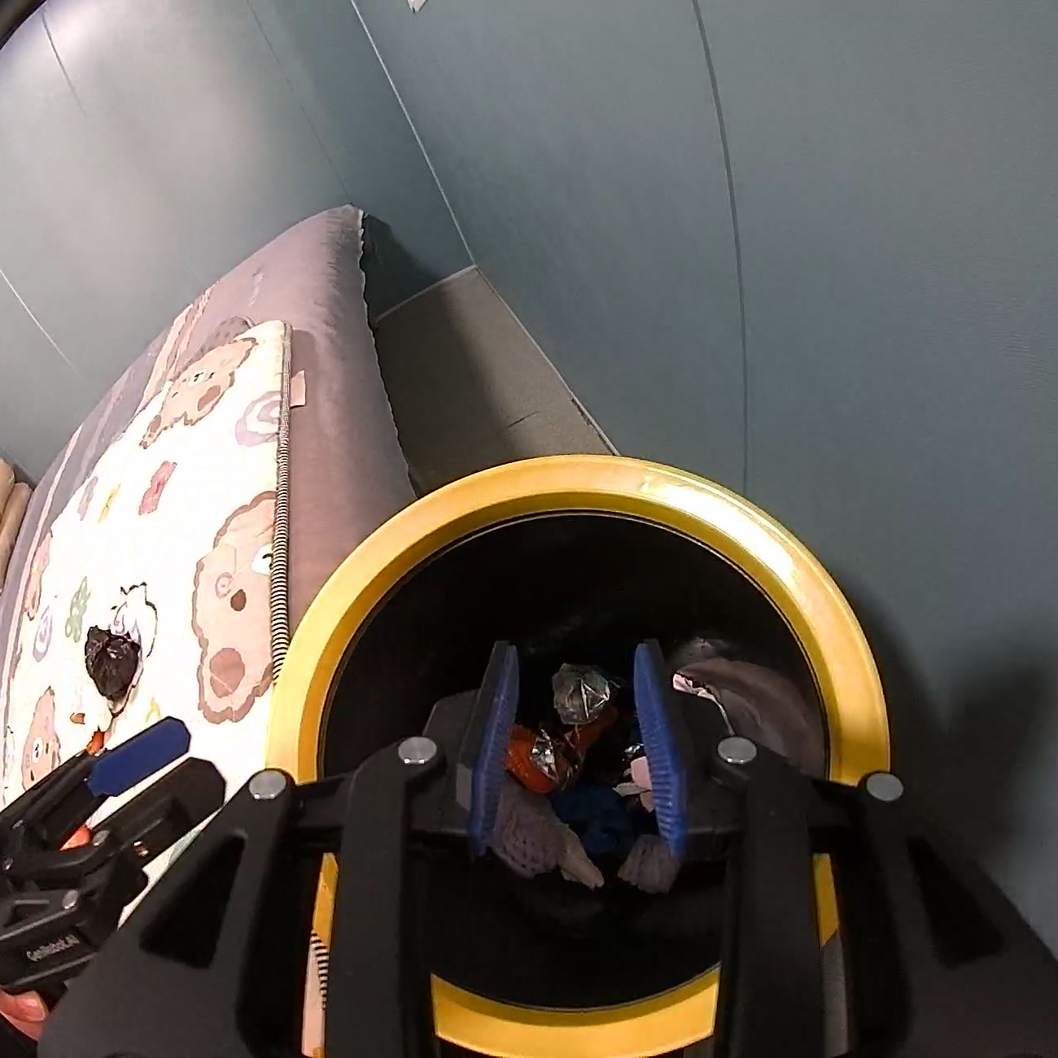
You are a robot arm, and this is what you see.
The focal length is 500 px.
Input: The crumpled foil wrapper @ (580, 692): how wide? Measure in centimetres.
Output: approximately 4.8 centimetres
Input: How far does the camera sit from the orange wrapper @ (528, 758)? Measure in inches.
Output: approximately 12.4 inches
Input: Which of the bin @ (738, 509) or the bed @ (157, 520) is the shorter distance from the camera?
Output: the bin
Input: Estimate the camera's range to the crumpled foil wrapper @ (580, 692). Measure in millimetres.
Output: approximately 372 millimetres
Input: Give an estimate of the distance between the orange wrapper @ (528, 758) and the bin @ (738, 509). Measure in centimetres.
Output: approximately 22.3 centimetres
